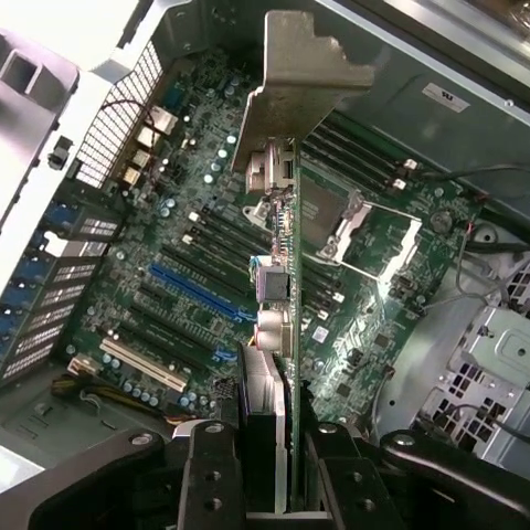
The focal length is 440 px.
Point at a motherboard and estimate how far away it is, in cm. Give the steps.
Pixel: (168, 309)
Edge pixels: (174, 422), (336, 114)
Apparent size = sqrt((336 - 174)^2 + (422 - 114)^2) = 348 px
Physical size: about 31.5 cm
Distance from the camera = focal length * physical size / apparent size = 440 * 31.5 / 348 = 39.8 cm
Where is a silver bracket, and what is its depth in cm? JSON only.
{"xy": [308, 76], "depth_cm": 9.9}
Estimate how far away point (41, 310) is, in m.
0.317
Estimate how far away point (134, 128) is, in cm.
35.8
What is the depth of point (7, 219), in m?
0.421
